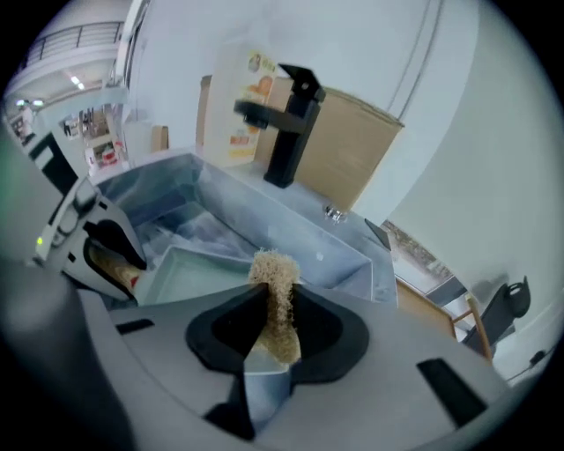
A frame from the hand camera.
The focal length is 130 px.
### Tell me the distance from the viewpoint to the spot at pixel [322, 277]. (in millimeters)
Around 234 millimeters.

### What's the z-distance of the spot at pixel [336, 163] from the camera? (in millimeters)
About 257 millimeters from the camera.

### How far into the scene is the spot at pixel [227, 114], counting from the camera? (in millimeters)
It's roughly 170 millimeters from the lens.

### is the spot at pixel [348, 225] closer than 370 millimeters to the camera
Yes

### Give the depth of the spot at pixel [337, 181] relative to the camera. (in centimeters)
Depth: 27.2 centimeters.

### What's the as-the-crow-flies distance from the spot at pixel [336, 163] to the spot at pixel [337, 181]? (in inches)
That's roughly 1.5 inches.

